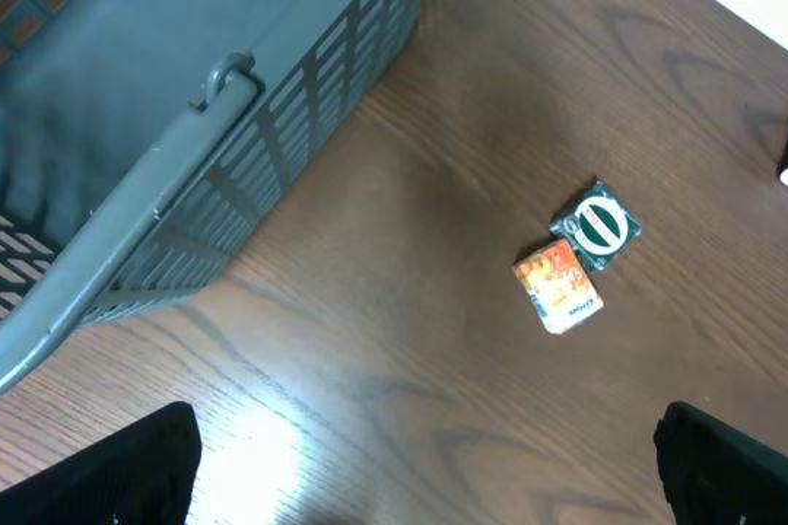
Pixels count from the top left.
[request] how much do we shift the wrist sideways to center the fingers on the basket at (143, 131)
A: left by 9.8 in B: right by 9.8 in
[reply] A
[request] how far is the basket in front of gripper along the direction its pointing
A: 5.8 in B: 9.0 in C: 21.9 in D: 14.0 in
[reply] D
